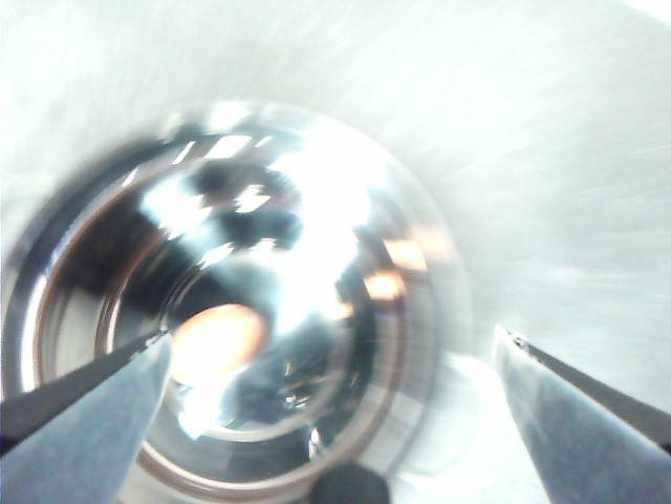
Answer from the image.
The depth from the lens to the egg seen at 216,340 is 0.345 meters.
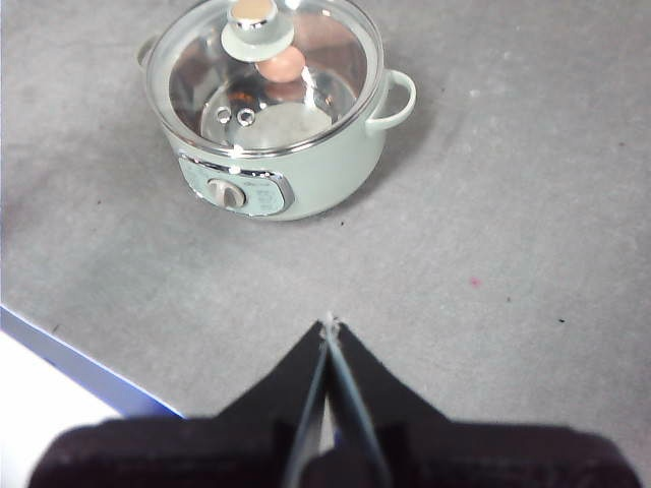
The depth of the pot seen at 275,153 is 0.412 meters.
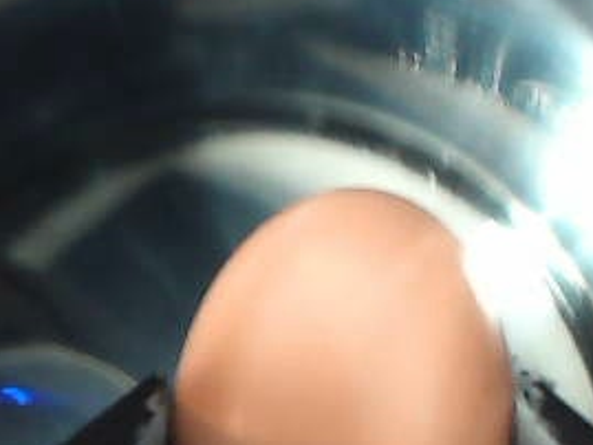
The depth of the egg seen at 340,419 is 0.111 meters.
